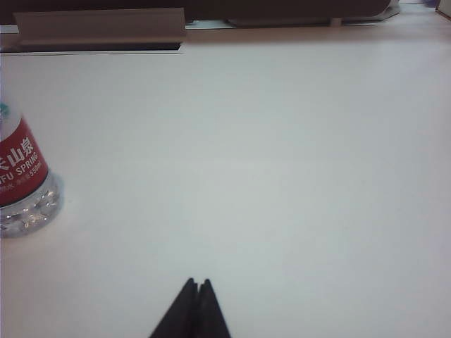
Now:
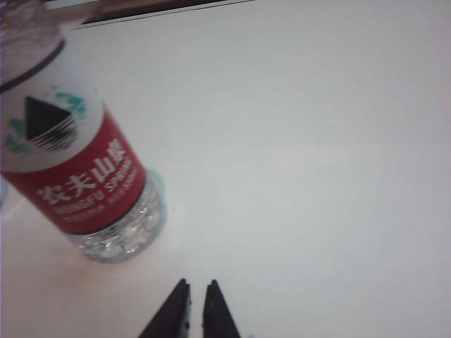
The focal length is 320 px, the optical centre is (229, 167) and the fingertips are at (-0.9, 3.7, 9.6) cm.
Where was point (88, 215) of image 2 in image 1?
out of view
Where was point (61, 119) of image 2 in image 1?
out of view
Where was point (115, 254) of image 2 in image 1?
[16, 229]
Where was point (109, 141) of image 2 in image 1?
[23, 138]
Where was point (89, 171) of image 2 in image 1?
[6, 156]
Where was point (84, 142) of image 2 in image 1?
[5, 135]
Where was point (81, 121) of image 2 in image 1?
[5, 120]
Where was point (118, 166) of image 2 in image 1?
[27, 157]
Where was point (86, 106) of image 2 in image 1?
[9, 111]
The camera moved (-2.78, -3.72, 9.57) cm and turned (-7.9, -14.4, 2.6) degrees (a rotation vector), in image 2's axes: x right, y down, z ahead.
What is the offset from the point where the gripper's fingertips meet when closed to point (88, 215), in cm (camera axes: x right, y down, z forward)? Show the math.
Same point in image 1: out of view, so can't triangulate
Estimated depth ~ 17.2 cm
Right of the camera = (x - centre x) * depth / focal length = (88 - 229) * 17.2 / 320 = -7.6 cm
Down from the camera = (y - centre y) * depth / focal length = (215 - 167) * 17.2 / 320 = 2.6 cm
From the fingertips = (right, down, depth) - fingertips = (-7.6, 2.6, 17.2) - (-0.9, 3.7, 9.6) = (-6.7, -1.1, 7.6) cm
Is that point where the fingertips would close? no
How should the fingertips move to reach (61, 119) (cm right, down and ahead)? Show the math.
Same point in image 1: out of view, so can't triangulate
Estimated depth ~ 14.1 cm
Right of the camera = (x - centre x) * depth / focal length = (61 - 229) * 14.1 / 320 = -7.4 cm
Down from the camera = (y - centre y) * depth / focal length = (119 - 167) * 14.1 / 320 = -2.1 cm
From the fingertips = (right, down, depth) - fingertips = (-7.4, -2.1, 14.1) - (-0.9, 3.7, 9.6) = (-6.5, -5.8, 4.5) cm
Is that point where the fingertips would close? no
